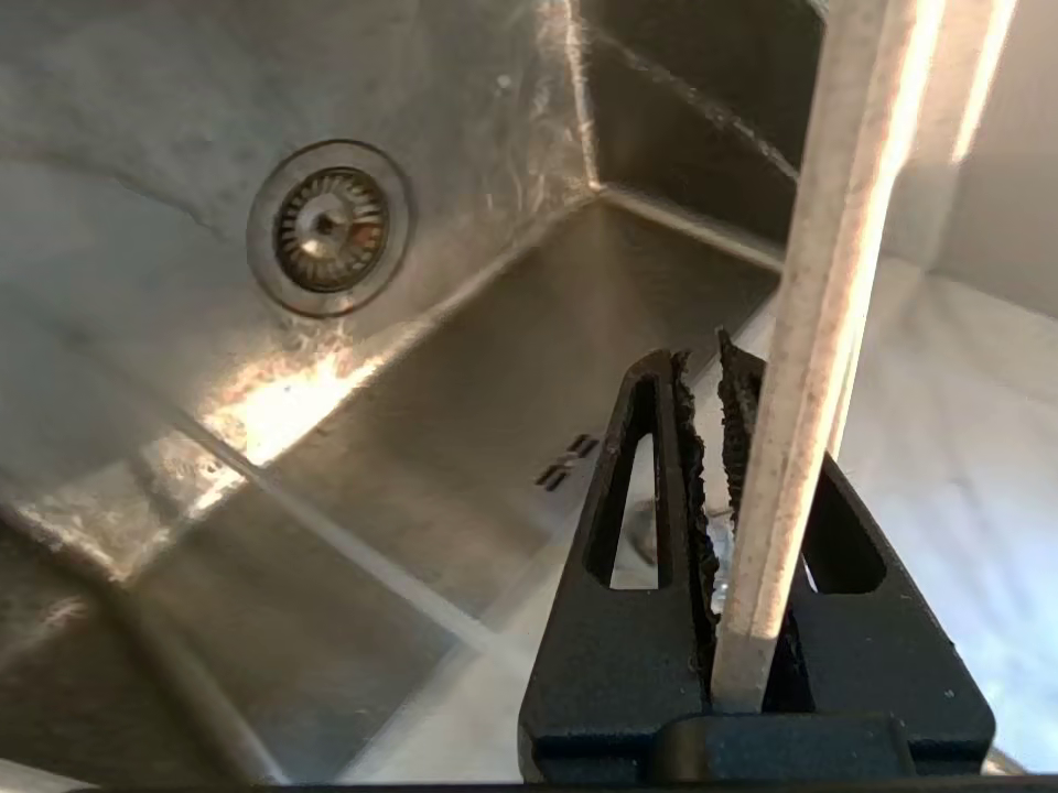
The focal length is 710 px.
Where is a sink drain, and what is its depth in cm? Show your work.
Position in the image: (328, 221)
Edge pixels: (328, 142), (328, 315)
Size in the image = 315 − 142 = 173 px
Physical size ≈ 11.2 cm
Distance = focal length × physical size ÷ size in the image = 710 × 11.2 ÷ 173 = 46.0 cm
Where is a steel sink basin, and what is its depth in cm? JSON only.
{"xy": [176, 648], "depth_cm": 40.7}
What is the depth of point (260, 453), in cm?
47.2
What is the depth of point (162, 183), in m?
0.365
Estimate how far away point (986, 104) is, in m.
0.571
